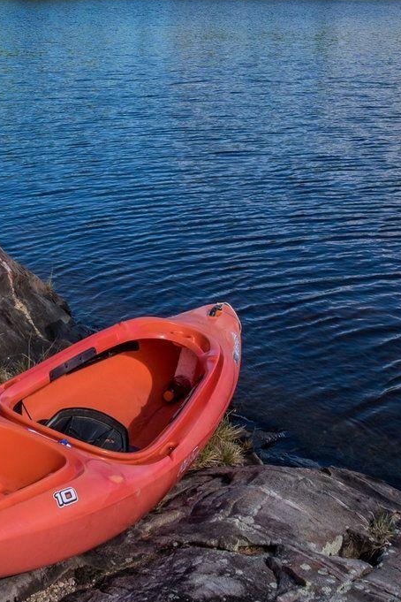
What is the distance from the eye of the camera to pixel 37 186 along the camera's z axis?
17754 millimetres

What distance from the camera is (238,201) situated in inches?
655

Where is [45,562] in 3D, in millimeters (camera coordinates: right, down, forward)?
(-1000, 1639, 5301)

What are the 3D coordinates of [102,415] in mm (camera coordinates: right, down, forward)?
(-874, 986, 7151)

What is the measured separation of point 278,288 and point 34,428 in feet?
22.4

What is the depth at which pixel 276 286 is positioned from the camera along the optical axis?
12.5 metres

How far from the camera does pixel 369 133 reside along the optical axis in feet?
76.6

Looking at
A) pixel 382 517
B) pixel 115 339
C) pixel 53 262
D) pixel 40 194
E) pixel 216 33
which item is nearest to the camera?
pixel 382 517

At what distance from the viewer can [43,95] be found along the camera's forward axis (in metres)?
29.2

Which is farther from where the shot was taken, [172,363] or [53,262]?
[53,262]

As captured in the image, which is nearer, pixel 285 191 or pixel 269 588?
pixel 269 588

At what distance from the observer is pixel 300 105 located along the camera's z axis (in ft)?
91.8

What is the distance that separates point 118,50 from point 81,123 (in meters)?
21.5

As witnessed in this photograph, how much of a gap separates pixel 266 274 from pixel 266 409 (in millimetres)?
3884

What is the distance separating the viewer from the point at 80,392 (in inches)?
299

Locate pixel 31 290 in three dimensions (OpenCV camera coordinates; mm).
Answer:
(-2328, -150, 10856)

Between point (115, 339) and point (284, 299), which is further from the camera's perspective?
point (284, 299)

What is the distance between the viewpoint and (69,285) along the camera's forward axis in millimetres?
12659

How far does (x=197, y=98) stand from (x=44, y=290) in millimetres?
19589

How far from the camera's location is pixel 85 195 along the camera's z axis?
56.1 feet

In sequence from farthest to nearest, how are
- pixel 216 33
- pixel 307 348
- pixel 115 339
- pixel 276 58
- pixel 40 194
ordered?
pixel 216 33 → pixel 276 58 → pixel 40 194 → pixel 307 348 → pixel 115 339

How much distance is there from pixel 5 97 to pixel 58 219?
1449cm

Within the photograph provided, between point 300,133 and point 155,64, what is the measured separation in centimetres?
1743
